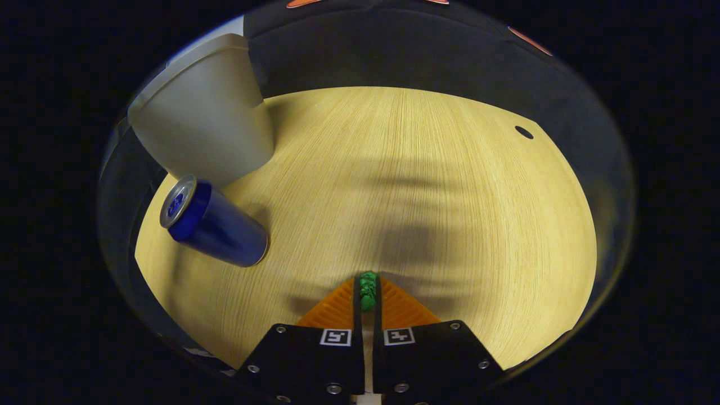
From the look of it, the spot at pixel [318, 75] is 15.0 inches from the camera.
